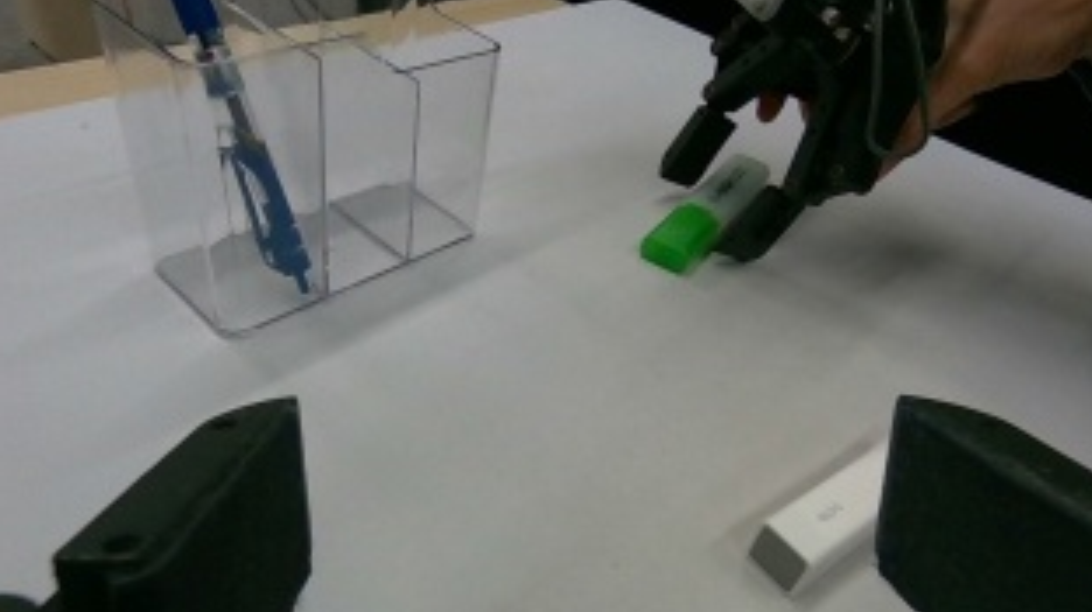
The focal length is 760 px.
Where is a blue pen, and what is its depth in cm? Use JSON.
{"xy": [274, 225], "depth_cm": 26.0}
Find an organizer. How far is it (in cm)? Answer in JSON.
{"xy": [351, 75], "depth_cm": 24.4}
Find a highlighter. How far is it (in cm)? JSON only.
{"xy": [677, 246], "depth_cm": 34.9}
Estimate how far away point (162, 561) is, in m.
0.064
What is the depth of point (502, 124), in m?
0.440
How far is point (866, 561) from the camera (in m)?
0.246
